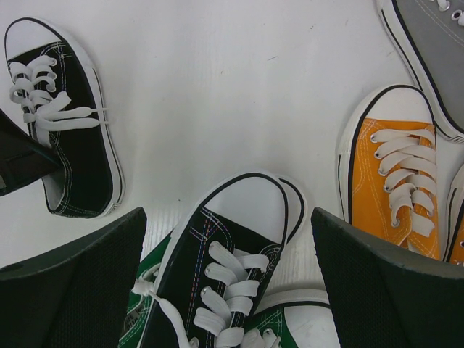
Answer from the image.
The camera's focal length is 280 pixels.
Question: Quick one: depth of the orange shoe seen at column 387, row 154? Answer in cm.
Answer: 26.3 centimetres

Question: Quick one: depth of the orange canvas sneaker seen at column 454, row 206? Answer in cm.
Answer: 27.8 centimetres

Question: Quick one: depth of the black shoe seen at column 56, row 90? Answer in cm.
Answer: 30.8 centimetres

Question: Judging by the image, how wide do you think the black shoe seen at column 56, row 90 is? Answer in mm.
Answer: 79 millimetres

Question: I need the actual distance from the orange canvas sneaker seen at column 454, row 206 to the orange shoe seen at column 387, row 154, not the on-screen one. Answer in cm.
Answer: 9.3 centimetres

